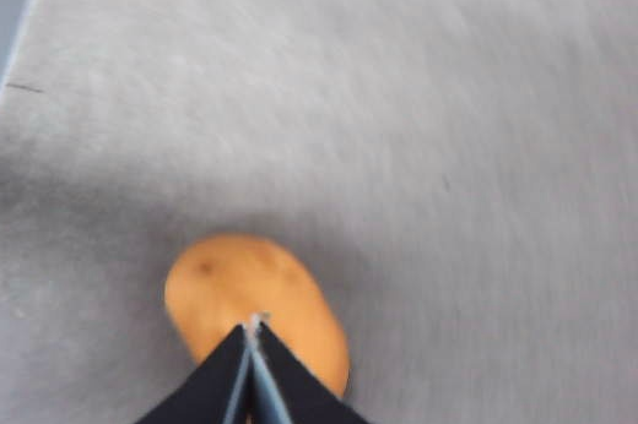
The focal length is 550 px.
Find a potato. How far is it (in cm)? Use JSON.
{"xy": [234, 287], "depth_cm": 21.6}
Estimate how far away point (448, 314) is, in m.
0.282
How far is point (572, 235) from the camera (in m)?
0.309
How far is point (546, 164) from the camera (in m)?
0.323
